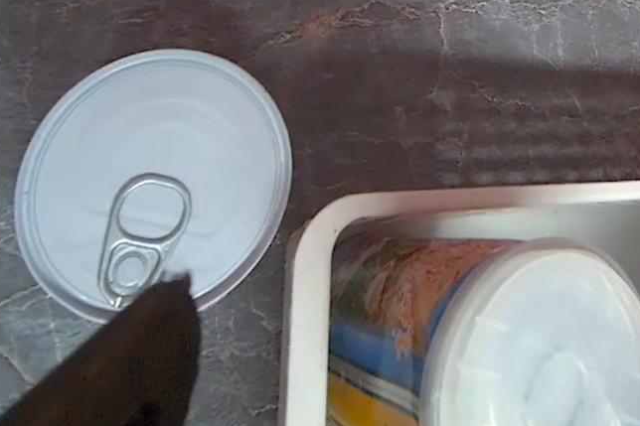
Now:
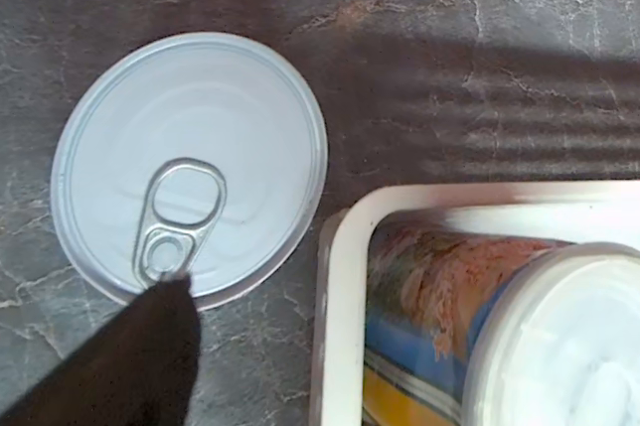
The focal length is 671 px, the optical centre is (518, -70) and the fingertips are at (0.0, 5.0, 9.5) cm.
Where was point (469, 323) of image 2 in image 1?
[427, 319]
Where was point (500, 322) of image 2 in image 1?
[455, 316]
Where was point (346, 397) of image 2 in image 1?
[311, 403]
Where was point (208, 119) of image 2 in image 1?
[173, 135]
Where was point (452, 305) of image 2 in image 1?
[412, 305]
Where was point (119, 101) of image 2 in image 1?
[83, 120]
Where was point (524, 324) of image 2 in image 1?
[478, 316]
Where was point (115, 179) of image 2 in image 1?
[80, 196]
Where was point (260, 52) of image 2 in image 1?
[225, 68]
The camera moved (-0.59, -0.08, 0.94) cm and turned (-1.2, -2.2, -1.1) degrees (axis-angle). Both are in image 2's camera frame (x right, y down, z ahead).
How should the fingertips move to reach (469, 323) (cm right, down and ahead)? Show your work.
Same point in image 1: (427, 319)
Lens distortion: small
Corrected for the turn = (427, 319) rotated by (1.2, 2.2, 1.1) degrees = (447, 297)
Parallax in y = 297 - 323 = -26 px
Pixels from centre = 297 - (-70) = 367 px
Depth = (focal length × move down - pixels from centre × move ahead) / parallax = (671 × (-0.08) - 367 × 0.94) / (-26) = (-53.68 - 344.98) / (-26) = -398.66 / (-26) = 15.3 cm
Right of the camera ≈ -1.1 cm
Down from the camera ≈ 8.4 cm
Offset = (right, down, depth) - fingertips = (-1.1, 8.4, 15.3) - (0.0, 5.0, 9.5) = (-1.1, 3.4, 5.8) cm
Is that point where the fingertips would close? no
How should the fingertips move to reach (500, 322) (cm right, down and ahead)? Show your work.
Same point in image 1: (455, 316)
Lens distortion: small
Corrected for the turn = (455, 316) rotated by (1.2, 2.2, 1.1) degrees = (474, 295)
Parallax in y = 295 - 322 = -27 px
Pixels from centre = 295 - (-70) = 365 px
Depth = (focal length × move down - pixels from centre × move ahead) / parallax = (671 × (-0.08) - 365 × 0.94) / (-27) = (-53.68 - 343.1) / (-27) = -396.78 / (-27) = 14.7 cm
Right of the camera ≈ -0.4 cm
Down from the camera ≈ 8.1 cm
Offset = (right, down, depth) - fingertips = (-0.4, 8.1, 14.7) - (0.0, 5.0, 9.5) = (-0.4, 3.1, 5.2) cm
Is that point where the fingertips would close? no
